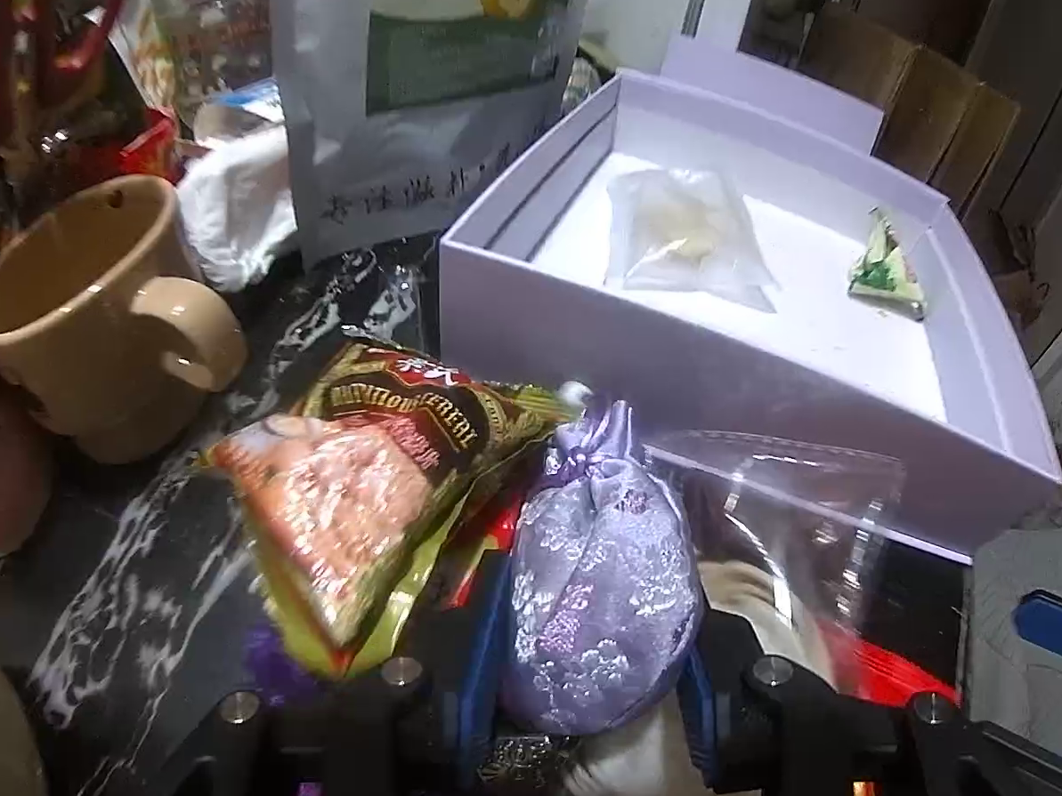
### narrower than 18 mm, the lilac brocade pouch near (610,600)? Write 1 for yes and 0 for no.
0

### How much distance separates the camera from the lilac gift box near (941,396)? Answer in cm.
About 23.0 cm.

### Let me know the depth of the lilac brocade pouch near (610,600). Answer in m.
About 0.088 m.

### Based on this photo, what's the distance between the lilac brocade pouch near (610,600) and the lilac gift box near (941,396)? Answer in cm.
About 22.9 cm.

